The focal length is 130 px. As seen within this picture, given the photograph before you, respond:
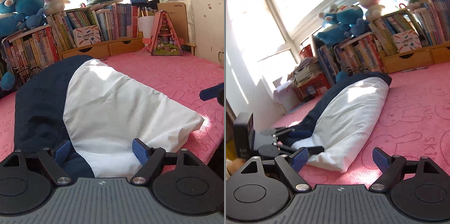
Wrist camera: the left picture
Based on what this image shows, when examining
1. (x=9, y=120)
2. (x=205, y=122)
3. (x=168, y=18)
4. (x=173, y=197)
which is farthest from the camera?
(x=168, y=18)

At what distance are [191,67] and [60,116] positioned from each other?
1.582 feet

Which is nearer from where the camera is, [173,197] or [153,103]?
[173,197]

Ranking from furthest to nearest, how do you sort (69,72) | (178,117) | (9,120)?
(9,120) > (69,72) > (178,117)

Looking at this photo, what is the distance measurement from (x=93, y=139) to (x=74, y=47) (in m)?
0.555

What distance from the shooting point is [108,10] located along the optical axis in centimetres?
51.3

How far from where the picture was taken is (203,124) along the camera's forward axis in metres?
0.175

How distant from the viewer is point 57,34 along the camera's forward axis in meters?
0.499

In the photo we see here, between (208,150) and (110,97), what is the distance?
164 mm

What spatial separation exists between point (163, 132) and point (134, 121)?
0.140 feet

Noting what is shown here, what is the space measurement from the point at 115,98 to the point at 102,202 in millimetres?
159

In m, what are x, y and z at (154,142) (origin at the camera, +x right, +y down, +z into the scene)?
(0.050, 0.035, 0.142)

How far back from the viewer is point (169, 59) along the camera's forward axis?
0.505 metres

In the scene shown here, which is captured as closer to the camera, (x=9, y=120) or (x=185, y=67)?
(x=9, y=120)

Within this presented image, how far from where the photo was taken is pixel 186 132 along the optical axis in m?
0.134

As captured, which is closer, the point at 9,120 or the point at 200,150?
the point at 200,150

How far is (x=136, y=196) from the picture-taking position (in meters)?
0.047

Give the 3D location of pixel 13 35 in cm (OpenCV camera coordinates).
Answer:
(-41.4, -33.4, 35.4)

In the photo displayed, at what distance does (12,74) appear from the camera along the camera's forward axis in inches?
16.06

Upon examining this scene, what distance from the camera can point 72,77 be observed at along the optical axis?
0.705ft

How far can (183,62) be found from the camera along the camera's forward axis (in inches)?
18.18

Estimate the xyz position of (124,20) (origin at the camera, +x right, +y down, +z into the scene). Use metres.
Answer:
(0.081, -0.520, 0.603)
